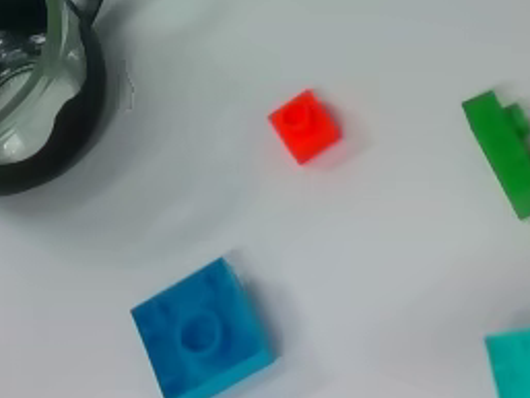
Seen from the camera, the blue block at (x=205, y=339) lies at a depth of 35 cm.
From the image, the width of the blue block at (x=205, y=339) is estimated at 3 cm.
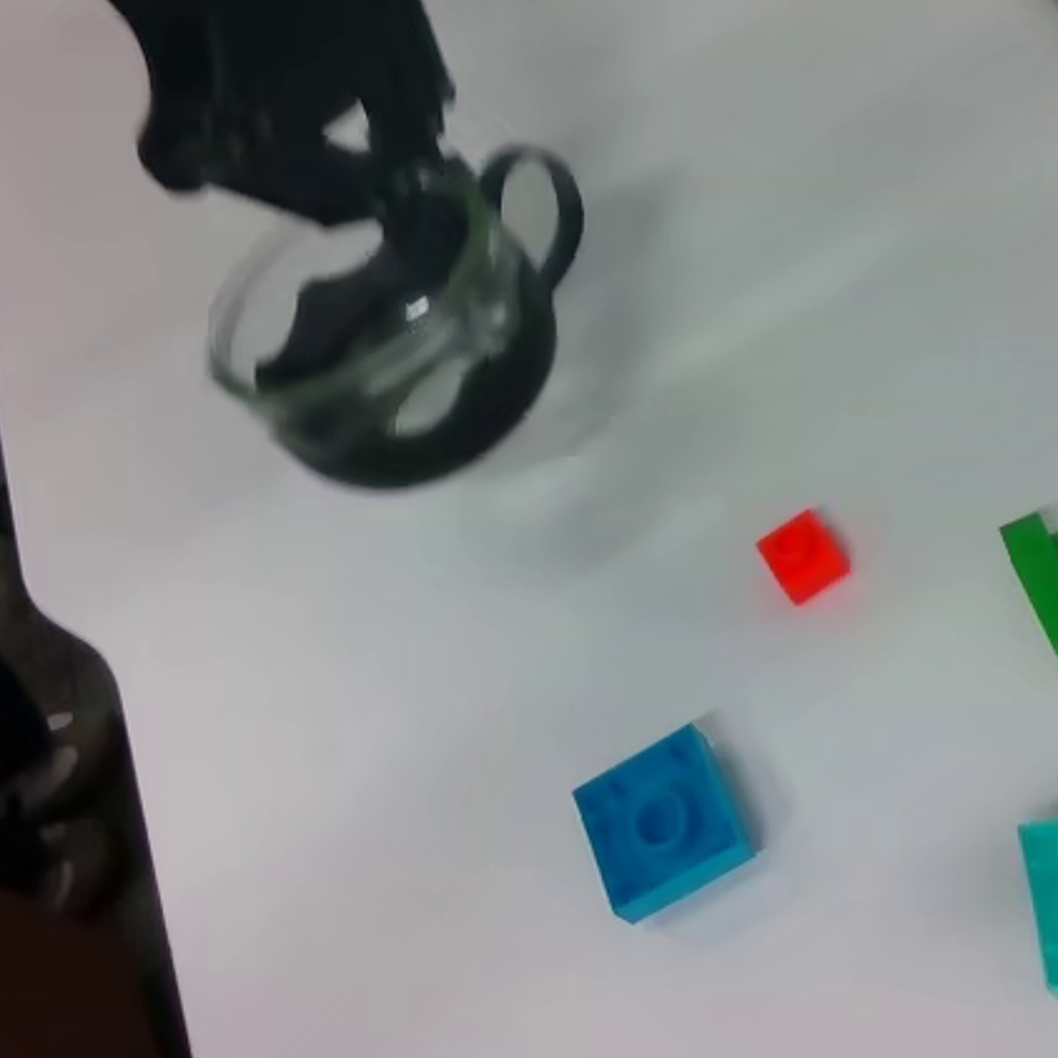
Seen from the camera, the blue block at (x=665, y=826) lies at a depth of 33 cm.
